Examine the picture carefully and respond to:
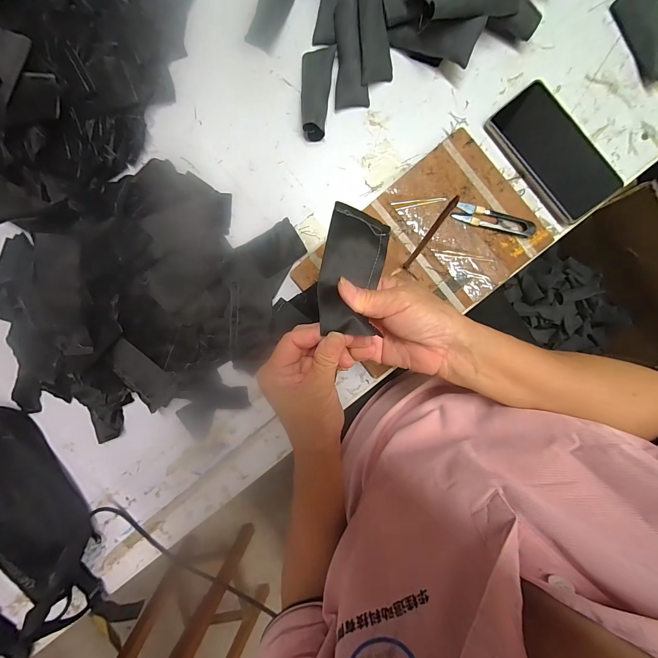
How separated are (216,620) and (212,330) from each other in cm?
101.5

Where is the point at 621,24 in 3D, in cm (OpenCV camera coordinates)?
(33.0, -34.4, 35.4)

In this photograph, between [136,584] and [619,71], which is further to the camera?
[136,584]

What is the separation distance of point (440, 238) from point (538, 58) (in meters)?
0.24

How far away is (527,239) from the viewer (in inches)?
14.68

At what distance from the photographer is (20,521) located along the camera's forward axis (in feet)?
1.33

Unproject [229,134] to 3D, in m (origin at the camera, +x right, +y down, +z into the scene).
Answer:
(-0.132, -0.257, 0.415)

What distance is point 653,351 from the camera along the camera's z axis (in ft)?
2.54

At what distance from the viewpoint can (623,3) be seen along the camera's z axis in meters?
0.35

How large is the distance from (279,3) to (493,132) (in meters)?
0.31

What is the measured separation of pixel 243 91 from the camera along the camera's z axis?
41.1 cm

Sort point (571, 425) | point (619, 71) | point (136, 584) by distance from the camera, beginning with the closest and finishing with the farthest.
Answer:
point (571, 425), point (619, 71), point (136, 584)

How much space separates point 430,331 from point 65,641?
2.45 metres

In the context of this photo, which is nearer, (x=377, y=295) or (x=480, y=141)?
(x=377, y=295)

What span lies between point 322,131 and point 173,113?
206mm

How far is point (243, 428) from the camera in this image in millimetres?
438

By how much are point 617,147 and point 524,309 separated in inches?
20.76

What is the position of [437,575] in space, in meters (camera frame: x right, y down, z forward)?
(0.071, 0.161, 0.205)

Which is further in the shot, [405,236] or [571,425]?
[405,236]

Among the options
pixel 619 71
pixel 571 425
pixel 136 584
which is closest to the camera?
pixel 571 425

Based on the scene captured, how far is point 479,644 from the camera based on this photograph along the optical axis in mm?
149

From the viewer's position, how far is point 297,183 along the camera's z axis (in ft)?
1.34

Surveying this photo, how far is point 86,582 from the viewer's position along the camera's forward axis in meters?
0.47
